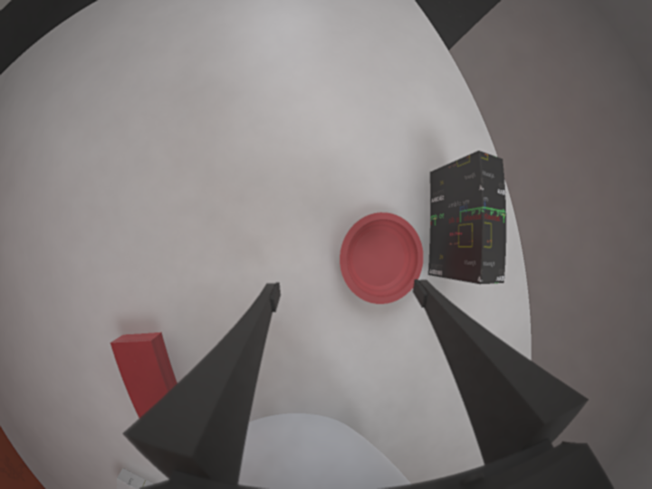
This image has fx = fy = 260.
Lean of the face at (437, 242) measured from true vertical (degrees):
0
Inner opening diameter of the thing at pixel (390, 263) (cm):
5.1
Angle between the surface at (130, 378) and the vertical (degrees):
90
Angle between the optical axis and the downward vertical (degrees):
11
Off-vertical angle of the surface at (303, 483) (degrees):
3
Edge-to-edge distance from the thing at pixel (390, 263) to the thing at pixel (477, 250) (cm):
1.1
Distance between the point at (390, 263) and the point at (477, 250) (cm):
6.2
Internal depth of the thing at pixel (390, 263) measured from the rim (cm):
0.8
